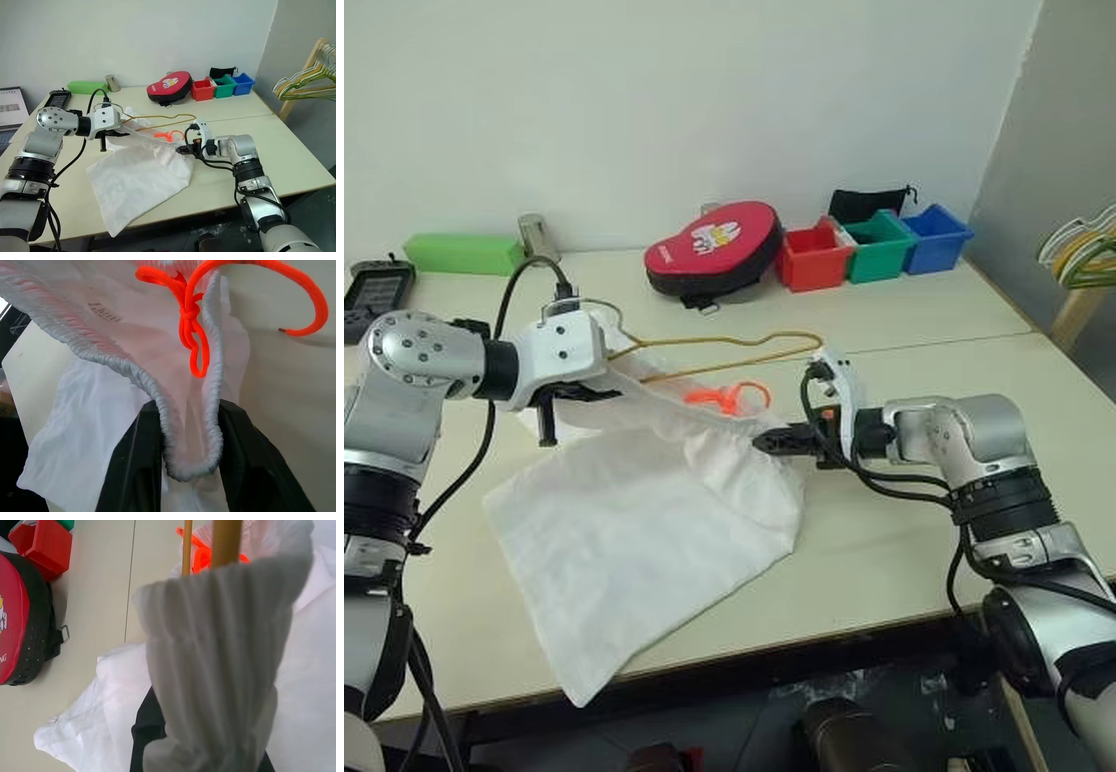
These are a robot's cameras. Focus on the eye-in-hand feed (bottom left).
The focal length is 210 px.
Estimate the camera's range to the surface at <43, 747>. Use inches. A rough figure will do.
About 10 in

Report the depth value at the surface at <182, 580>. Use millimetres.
About 68 mm

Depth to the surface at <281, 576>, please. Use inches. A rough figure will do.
About 3 in

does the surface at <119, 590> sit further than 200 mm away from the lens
Yes

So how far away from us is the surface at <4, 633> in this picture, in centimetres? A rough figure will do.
About 34 cm

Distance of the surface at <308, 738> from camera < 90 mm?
No

